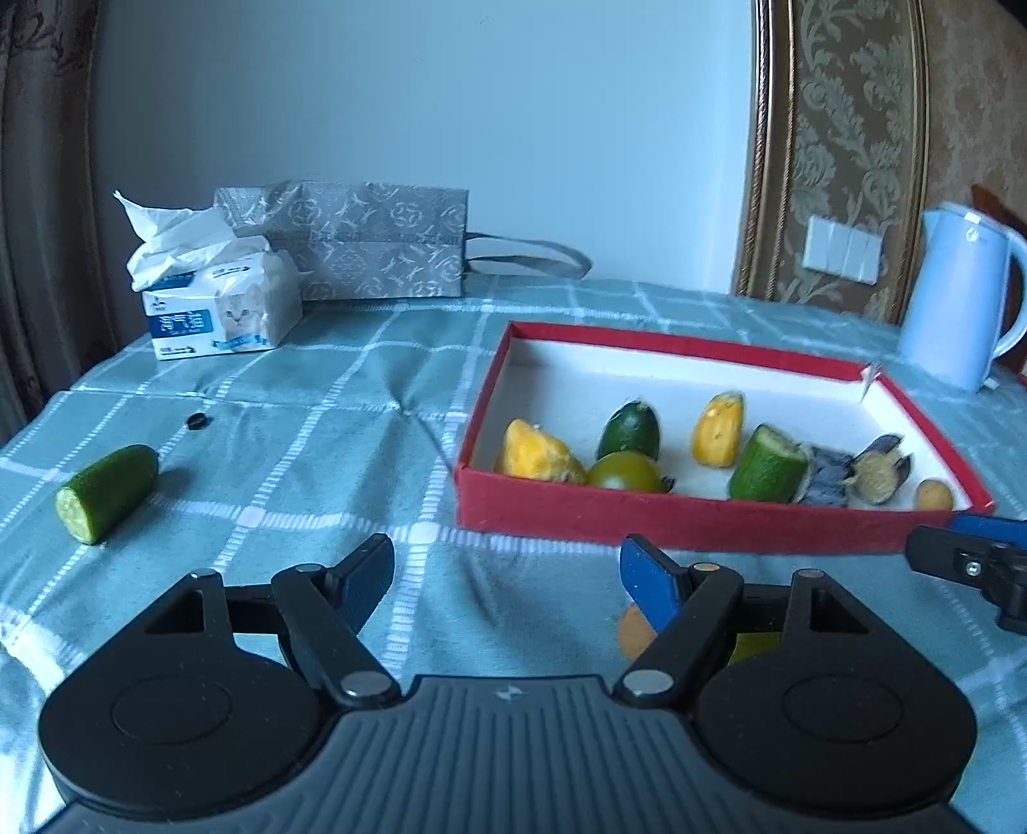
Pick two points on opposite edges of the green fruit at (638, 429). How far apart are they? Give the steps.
Physical size ≈ 2.7 cm
Edge pixels: (603, 429), (659, 430)
Size in the image = √((659 − 603)² + (430 − 429)²) = 56 px
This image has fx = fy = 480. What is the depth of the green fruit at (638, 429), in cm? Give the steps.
Distance from the camera = focal length × physical size / size in the image = 480 × 2.7 / 56 = 23.1 cm
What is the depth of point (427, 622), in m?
0.165
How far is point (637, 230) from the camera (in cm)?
71.1
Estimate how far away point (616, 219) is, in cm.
70.5
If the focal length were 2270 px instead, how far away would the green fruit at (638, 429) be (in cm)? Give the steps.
Distance from the camera = focal length × physical size / size in the image = 2270 × 2.7 / 56 = 109.4 cm
